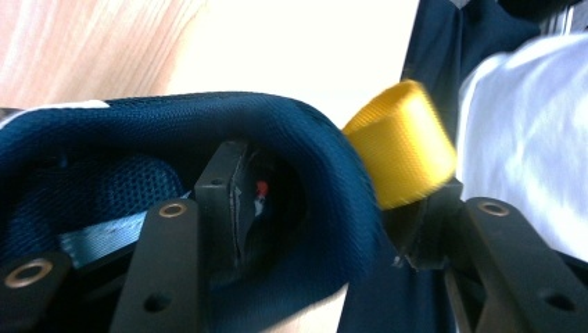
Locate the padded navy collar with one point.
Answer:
[326, 158]

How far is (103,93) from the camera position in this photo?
0.15m

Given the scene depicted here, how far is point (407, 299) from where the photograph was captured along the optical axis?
0.21 metres

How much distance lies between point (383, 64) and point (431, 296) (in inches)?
6.49

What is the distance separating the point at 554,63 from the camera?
0.20 m

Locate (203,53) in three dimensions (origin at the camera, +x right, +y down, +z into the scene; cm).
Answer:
(-5.0, -6.2, 16.4)

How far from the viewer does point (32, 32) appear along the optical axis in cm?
15.0

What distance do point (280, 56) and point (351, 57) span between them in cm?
4.3

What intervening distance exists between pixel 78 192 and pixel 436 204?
11.3 centimetres

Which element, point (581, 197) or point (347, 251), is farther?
point (581, 197)

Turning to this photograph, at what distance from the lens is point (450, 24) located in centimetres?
24.7

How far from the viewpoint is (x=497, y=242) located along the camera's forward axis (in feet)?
0.21

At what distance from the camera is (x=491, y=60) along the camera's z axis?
0.778 ft

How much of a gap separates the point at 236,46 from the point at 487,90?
184 millimetres

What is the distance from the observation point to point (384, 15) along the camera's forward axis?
7.36 inches

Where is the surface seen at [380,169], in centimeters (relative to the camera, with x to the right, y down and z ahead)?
(2.5, 0.1, 8.6)

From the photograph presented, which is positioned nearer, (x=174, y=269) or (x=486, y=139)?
(x=174, y=269)

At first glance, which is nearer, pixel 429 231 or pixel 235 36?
pixel 429 231
